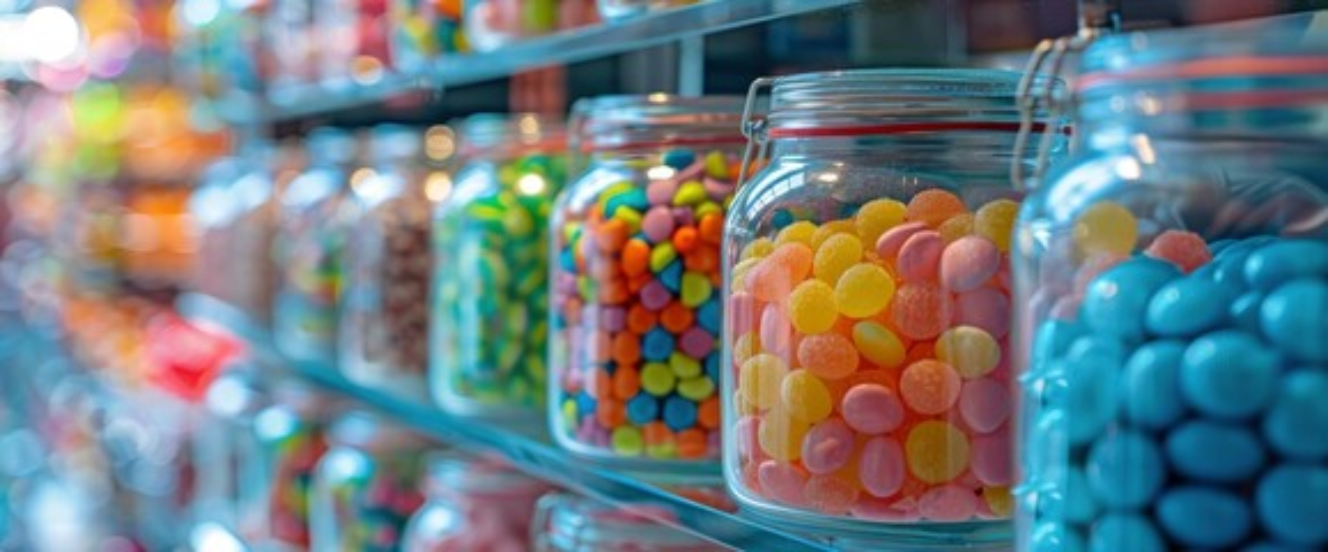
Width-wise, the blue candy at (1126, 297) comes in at 3.0 centimetres.
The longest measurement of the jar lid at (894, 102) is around 11.7 centimetres.
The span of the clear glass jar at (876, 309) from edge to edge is 10.3 centimetres.
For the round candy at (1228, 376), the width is 2.7 centimetres.
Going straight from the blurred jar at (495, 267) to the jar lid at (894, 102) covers 44.4 centimetres.
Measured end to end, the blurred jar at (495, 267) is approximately 16.1 centimetres.
